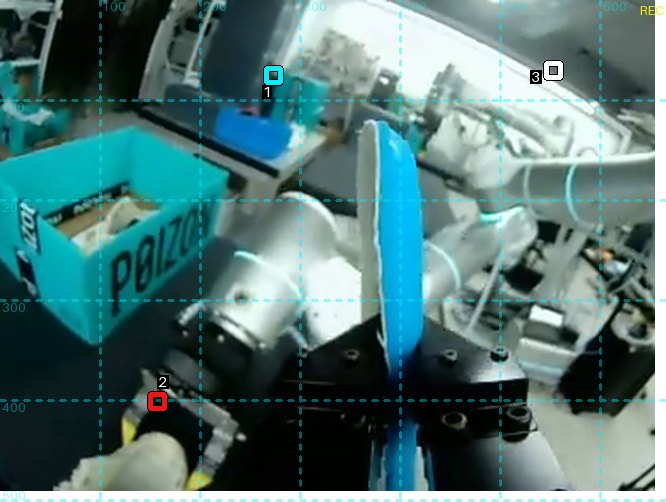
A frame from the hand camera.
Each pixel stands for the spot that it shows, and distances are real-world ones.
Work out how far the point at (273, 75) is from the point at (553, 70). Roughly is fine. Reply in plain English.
It's about 4.2 m.
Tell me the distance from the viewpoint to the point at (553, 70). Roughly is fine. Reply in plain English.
3.9 m, roughly.
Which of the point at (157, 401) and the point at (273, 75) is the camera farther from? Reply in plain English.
The point at (273, 75) is further away.
